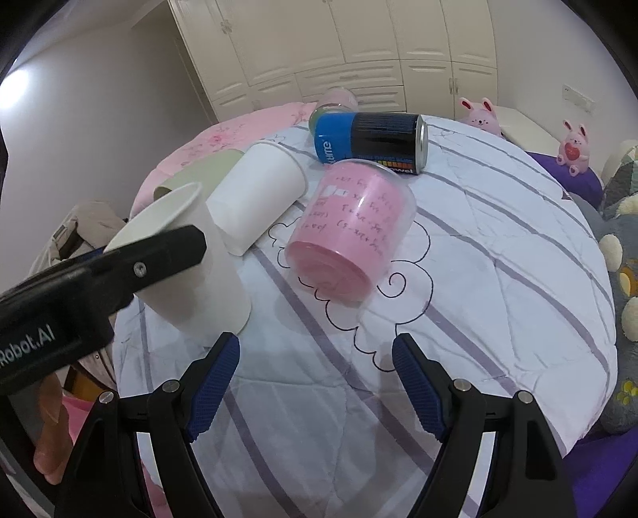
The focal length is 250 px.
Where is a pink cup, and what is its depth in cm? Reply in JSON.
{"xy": [344, 242], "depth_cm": 11.6}
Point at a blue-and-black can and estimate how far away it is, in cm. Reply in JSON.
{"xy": [393, 141], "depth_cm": 19.2}
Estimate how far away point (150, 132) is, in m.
1.97
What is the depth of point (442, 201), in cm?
18.6
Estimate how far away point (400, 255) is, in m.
0.16
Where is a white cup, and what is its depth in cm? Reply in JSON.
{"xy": [266, 180], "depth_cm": 17.8}
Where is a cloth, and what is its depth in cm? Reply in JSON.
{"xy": [497, 281], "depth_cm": 12.8}
